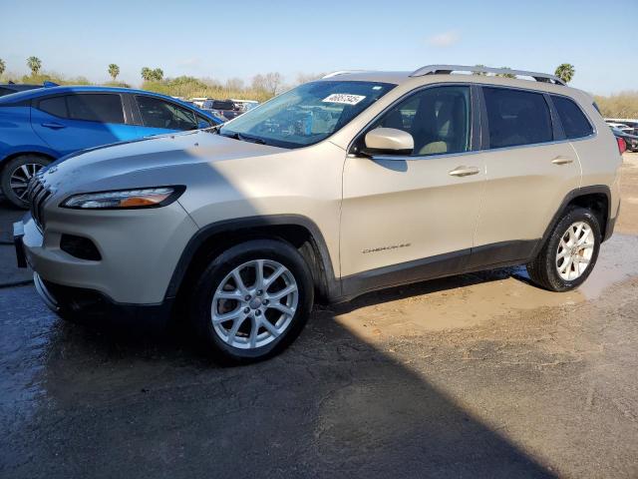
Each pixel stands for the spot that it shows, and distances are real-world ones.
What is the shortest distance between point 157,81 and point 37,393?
2664 inches

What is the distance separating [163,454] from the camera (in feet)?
7.95

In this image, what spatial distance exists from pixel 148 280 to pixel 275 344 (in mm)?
919

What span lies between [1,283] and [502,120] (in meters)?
4.21

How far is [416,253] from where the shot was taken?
3.70 m

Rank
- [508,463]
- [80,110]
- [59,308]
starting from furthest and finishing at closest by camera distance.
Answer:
[80,110] > [59,308] > [508,463]

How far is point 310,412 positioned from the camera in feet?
9.20

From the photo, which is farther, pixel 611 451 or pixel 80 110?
pixel 80 110

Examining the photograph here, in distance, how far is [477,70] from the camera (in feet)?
13.3

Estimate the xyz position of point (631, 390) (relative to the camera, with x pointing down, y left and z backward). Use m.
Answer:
(0.91, -1.88, -3.20)

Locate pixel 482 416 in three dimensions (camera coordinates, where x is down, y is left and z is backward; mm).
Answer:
(949, -879, -2848)

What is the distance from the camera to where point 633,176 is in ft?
49.4

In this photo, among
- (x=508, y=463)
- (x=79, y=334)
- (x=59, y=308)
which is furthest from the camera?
(x=79, y=334)

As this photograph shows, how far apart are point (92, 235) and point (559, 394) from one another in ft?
9.06

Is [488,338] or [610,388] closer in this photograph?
[610,388]

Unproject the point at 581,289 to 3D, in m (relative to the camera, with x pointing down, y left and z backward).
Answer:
(0.48, -2.51, -5.07)

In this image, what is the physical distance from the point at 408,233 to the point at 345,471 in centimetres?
170

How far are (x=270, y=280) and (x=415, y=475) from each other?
1.34 meters

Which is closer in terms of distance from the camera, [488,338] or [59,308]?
[59,308]

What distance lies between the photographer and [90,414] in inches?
106

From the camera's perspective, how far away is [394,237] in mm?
3543

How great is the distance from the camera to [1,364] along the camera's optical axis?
312 cm

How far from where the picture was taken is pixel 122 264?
108 inches
